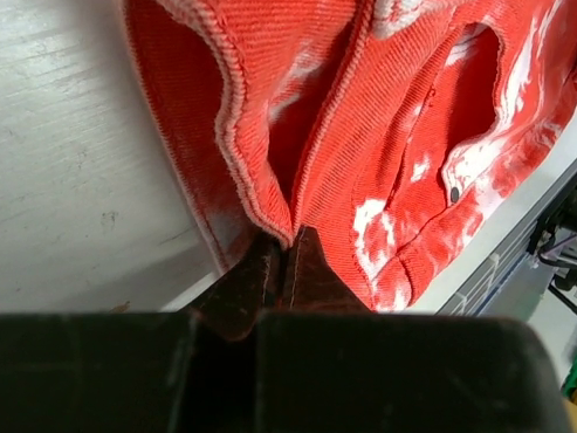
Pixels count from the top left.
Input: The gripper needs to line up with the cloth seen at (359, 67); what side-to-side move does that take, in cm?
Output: 1.7 cm to the right
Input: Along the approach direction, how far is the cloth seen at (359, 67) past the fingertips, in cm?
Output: About 0.7 cm
